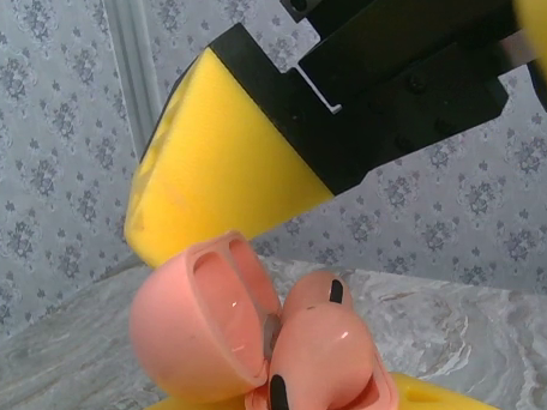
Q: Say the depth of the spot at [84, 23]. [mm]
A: 699 millimetres from the camera.
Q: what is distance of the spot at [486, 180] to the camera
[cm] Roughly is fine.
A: The depth is 61 centimetres.
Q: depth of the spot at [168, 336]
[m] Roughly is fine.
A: Around 0.06 metres.
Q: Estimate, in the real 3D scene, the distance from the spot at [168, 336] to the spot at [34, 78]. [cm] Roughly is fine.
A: roughly 67 centimetres
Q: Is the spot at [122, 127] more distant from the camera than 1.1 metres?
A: Nope.
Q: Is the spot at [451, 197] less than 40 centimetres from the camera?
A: Nope.
